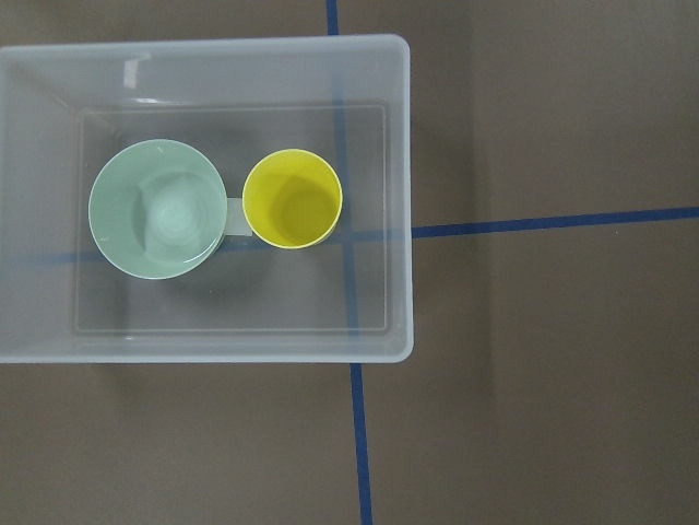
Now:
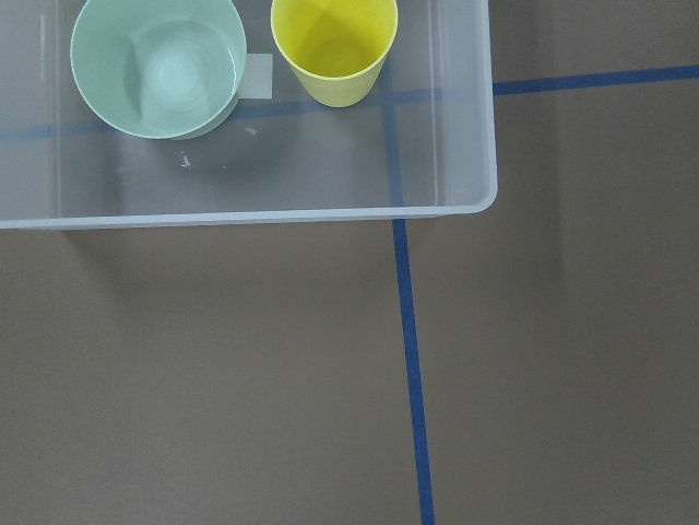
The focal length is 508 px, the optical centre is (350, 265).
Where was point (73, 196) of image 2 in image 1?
[88, 313]
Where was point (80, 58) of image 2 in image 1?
[96, 211]
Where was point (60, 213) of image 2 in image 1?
[78, 327]
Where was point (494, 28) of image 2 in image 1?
[437, 180]
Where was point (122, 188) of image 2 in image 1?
[128, 307]
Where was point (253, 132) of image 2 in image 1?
[236, 262]
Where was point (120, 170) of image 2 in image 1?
[127, 292]
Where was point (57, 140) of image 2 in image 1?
[77, 267]
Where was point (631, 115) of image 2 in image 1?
[554, 255]
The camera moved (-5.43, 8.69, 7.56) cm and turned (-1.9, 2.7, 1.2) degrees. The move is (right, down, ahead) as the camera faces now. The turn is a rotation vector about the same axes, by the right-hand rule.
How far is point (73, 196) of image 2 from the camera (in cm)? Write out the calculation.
Same point in image 1: (88, 313)
Lens distortion: small
Corrected for the turn = (88, 313) rotated by (1.9, -2.7, -1.2) degrees = (59, 303)
Disparity in y = 303 - 196 = 107 px
Pixels from centre = 303 - 265 = 38 px
Depth = (focal length × move down - pixels from centre × move ahead) / disparity = (508 × 8.69 - 38 × 7.56) / 107 = (4414.52 - 287.28) / 107 = 4127.24 / 107 = 38.6 cm
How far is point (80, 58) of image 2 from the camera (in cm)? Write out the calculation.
Same point in image 1: (96, 211)
Lens distortion: small
Corrected for the turn = (96, 211) rotated by (1.9, -2.7, -1.2) degrees = (63, 198)
Disparity in y = 198 - 58 = 140 px
Pixels from centre = 198 - 265 = -67 px
Depth = (focal length × move down - pixels from centre × move ahead) / disparity = (508 × 8.69 - (-67) × 7.56) / 140 = (4414.52 - (-506.52)) / 140 = 4921.04 / 140 = 35.2 cm
